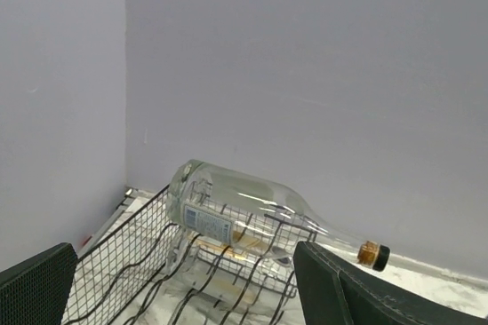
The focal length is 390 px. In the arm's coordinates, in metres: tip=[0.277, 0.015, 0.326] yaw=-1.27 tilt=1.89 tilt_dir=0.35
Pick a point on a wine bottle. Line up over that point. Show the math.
Wine bottle: pixel (242, 210)
Where the gripper would land: below the picture
Error right in the picture ≈ 0.082 m
Error up in the picture ≈ 0.294 m
Picture right, in the arm's axes = (cos(yaw), sin(yaw)) = (cos(-1.27), sin(-1.27)) = (0.296, -0.955)
Picture up, in the arm's axes = (-sin(yaw), cos(yaw)) = (0.955, 0.296)
Move = error right * picture right + error up * picture up = 0.082 * (0.296, -0.955) + 0.294 * (0.955, 0.296) = (0.305, 0.009) m
Goal = tip + move = (0.277, 0.015) + (0.305, 0.009) = (0.582, 0.024) m
Length of the move = sqrt(0.305^2 + 0.009^2) = 0.305 m
Lined up already (within 0.02 m)? 0.305 >= 0.02, so no
